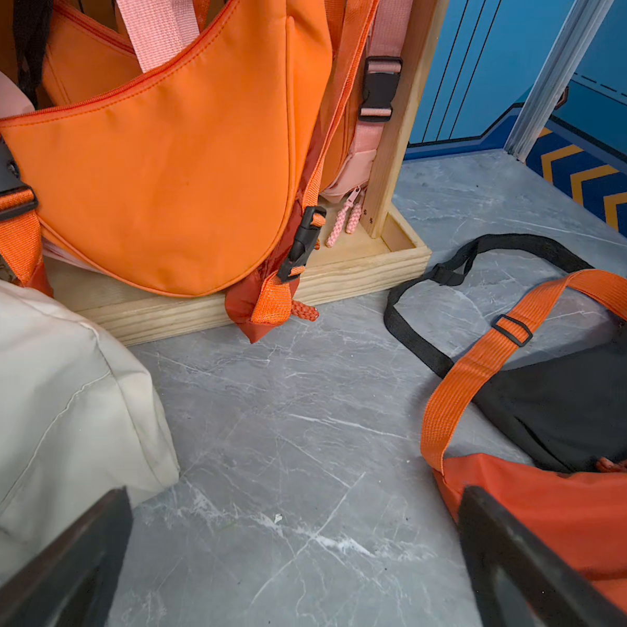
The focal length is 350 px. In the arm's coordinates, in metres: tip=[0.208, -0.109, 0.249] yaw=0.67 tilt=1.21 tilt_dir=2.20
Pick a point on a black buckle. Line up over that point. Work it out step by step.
Black buckle: at (379, 81)
Where the gripper would land: (268, 597)
Error right in the image ≈ 0.099 m
Error up in the image ≈ 0.427 m
Image right, in the arm's axes = (cos(yaw), sin(yaw)) = (cos(0.67), sin(0.67)) = (0.784, 0.621)
Image up, in the arm's axes = (-sin(yaw), cos(yaw)) = (-0.621, 0.784)
Move = error right × image right + error up × image up = 0.099 × (0.784, 0.621) + 0.427 × (-0.621, 0.784) = (-0.188, 0.396) m
New position = tip + move = (0.208, -0.109) + (-0.188, 0.396) = (0.020, 0.287) m
Length of the move = √((-0.188)² + 0.396²) = 0.438 m
Lined up already (within 0.02 m)? 0.438 ≥ 0.02, so no
